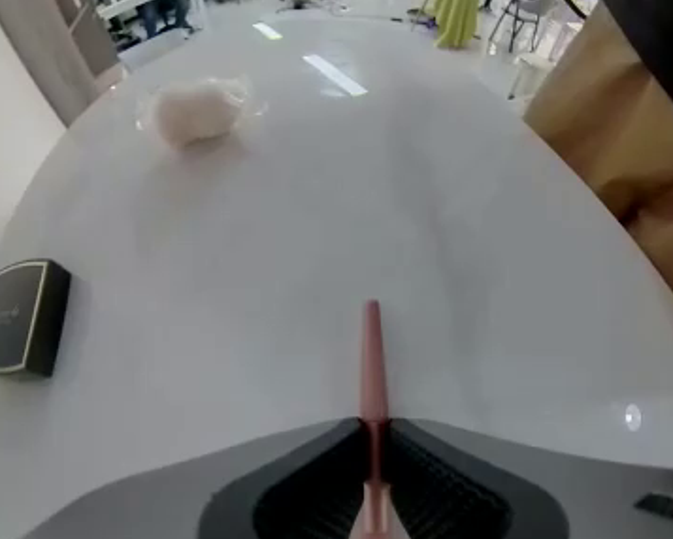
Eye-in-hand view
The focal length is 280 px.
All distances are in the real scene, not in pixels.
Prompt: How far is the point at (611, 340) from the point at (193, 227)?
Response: 0.230 m

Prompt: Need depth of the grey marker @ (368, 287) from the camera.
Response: I can't tell, because I don't see any grey marker.

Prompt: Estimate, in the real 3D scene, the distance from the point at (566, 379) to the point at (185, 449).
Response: 0.162 m

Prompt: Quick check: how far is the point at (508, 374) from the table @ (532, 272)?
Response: 0.060 m

